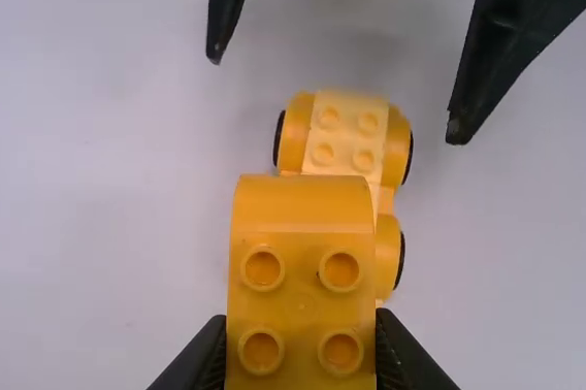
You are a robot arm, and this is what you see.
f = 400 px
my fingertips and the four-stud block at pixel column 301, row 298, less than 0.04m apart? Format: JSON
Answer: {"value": true}
